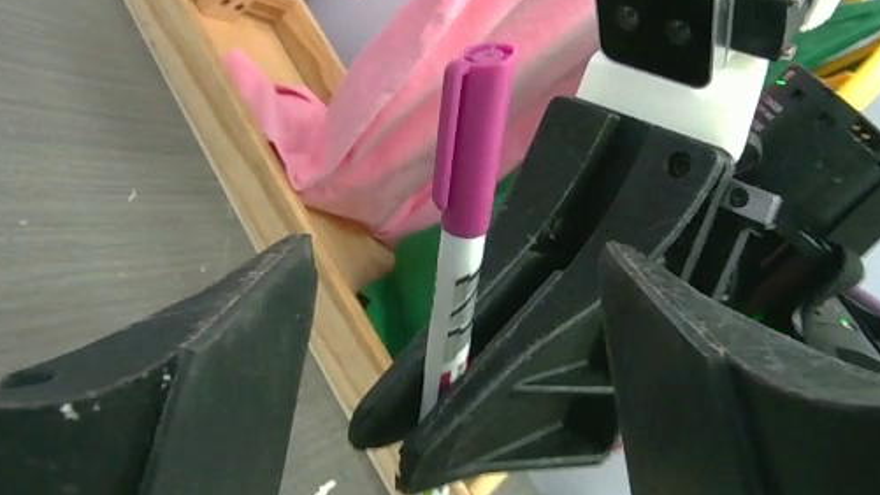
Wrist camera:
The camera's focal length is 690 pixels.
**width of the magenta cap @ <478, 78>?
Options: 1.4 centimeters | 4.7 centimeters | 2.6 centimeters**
1.4 centimeters

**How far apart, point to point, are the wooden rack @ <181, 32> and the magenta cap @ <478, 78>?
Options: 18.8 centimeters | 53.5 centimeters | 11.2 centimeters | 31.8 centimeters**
53.5 centimeters

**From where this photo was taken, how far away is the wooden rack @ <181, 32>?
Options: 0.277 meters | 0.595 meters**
0.595 meters

